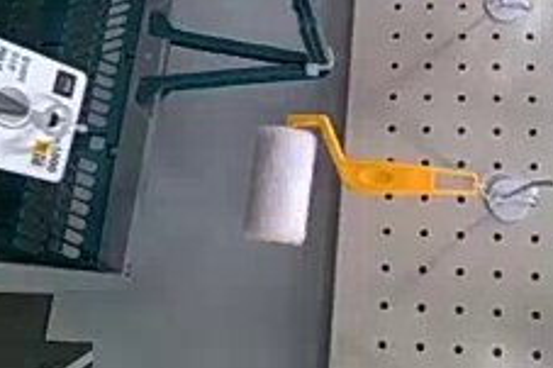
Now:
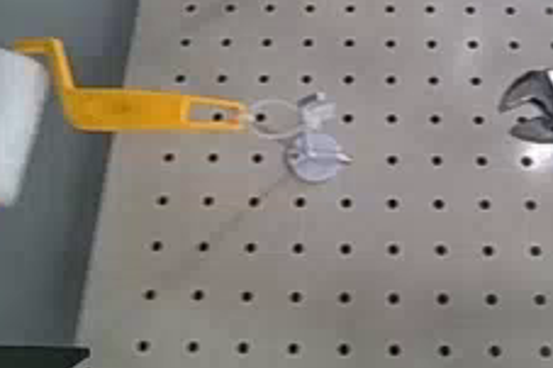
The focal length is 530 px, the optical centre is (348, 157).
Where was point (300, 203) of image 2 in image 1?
[498, 238]
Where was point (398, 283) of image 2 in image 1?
out of view
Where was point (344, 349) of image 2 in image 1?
[537, 355]
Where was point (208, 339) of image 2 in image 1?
[431, 342]
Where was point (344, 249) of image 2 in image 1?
[534, 277]
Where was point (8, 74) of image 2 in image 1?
[299, 149]
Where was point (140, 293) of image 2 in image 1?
[376, 304]
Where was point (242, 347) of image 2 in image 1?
[457, 349]
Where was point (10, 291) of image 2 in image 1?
[264, 293]
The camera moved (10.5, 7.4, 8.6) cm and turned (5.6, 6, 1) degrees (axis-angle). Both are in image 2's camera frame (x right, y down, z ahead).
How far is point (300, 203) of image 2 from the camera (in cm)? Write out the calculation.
In image 1: (498, 238)
Lens distortion: small
Without the rotation = (498, 238) rotated by (-5.6, -6, -1) degrees = (444, 287)
Disparity in x = 444 − 300 = 144 px
Pixels from centre = 444 − 348 = 96 px
Depth = (focal length × move right − pixels from centre × move ahead) / disparity = (530 × 10.5 − 96 × 8.6) / 144 = (5565 − 825.6) / 144 = 4739.4 / 144 = 32.9 cm
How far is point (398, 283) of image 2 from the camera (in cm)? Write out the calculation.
In image 1: out of view, so can't triangulate
Depth by eye ≈ 31.3 cm
